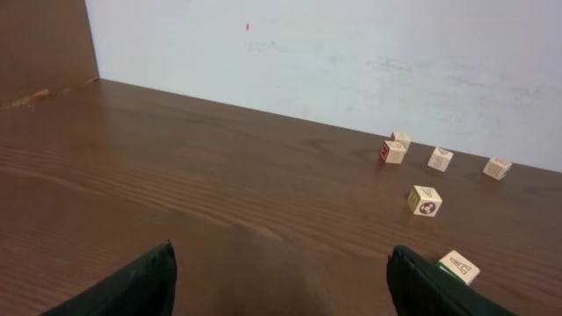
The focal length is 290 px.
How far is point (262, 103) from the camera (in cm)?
61.8
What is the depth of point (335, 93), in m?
0.58
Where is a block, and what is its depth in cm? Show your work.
Location: (424, 198)
Opposite edges: (422, 215), (426, 187)
Span in pixels = √((426 − 422)² + (215 − 187)²) = 28 px
Physical span ≈ 4.0 cm
Distance = focal length × physical span / span in pixels = 290 × 4.0 / 28 = 41.4 cm
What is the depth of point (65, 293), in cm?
24.1
